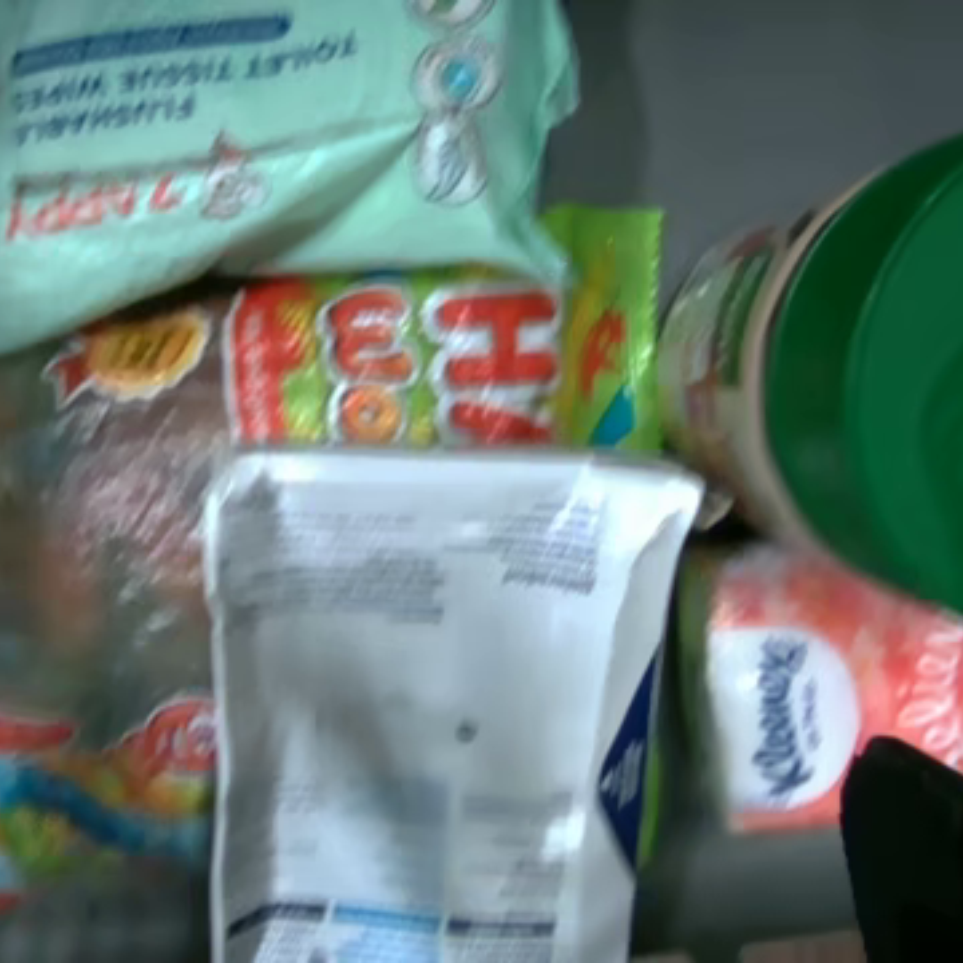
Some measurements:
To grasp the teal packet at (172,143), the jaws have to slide left.
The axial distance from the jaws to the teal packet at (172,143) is 8.2 cm.
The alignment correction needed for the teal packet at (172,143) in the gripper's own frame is 3.7 cm to the left and 6.0 cm up.
